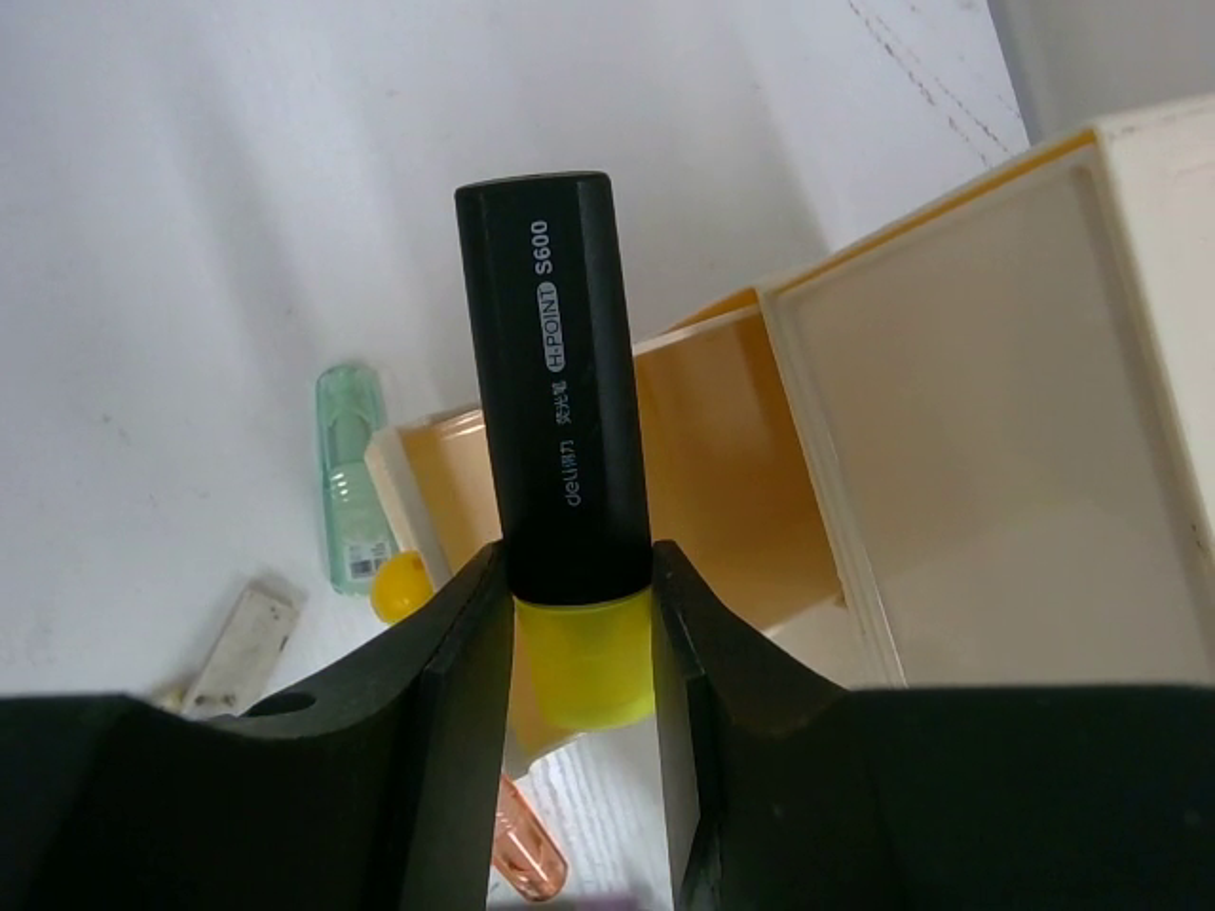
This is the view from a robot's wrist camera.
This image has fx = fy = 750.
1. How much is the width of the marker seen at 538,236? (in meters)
approximately 0.025 meters
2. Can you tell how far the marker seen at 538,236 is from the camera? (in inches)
approximately 4.4 inches
